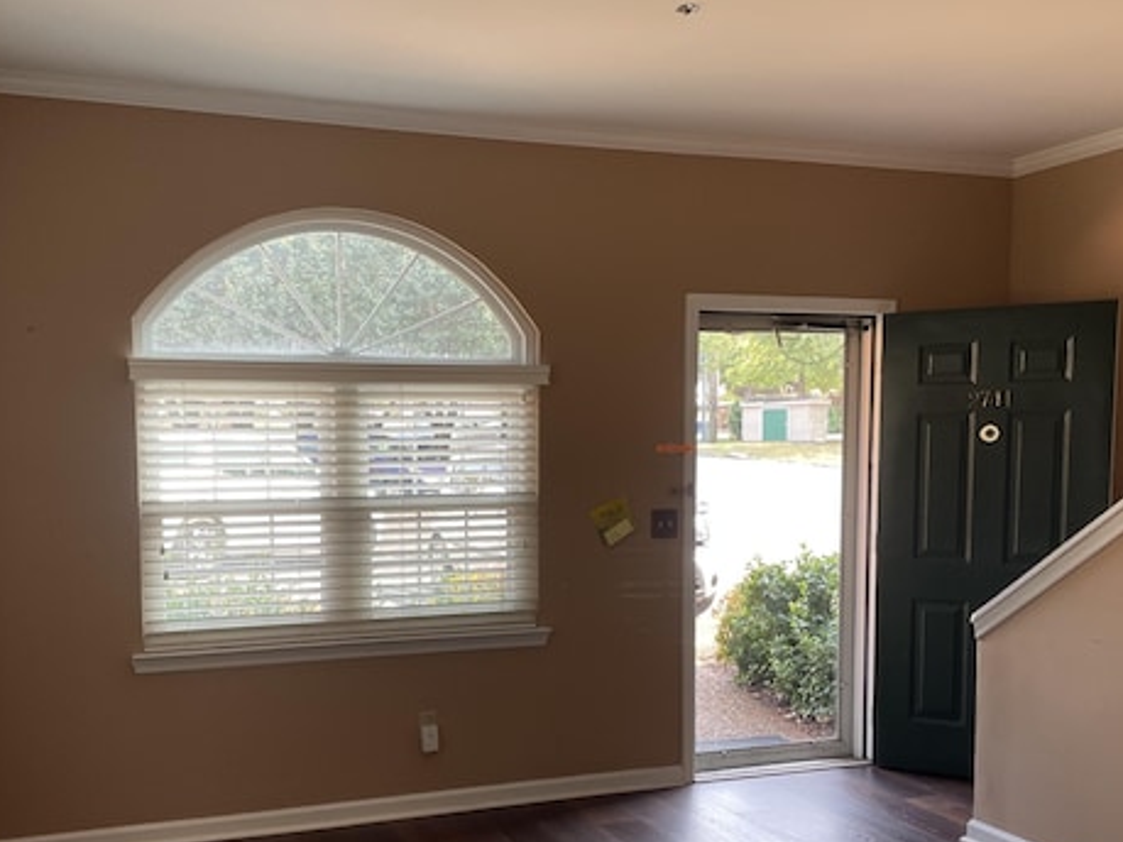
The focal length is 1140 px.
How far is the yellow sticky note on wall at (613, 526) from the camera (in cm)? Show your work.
Edge pixels: (603, 503), (621, 541)
Actual span ~ 16.6 cm
Span in the image = sqrt((621 - 603)**2 + (541 - 503)**2) = 42 px
Depth = focal length * actual span / span in the image = 1140 * 16.6 / 42 = 450.6 cm
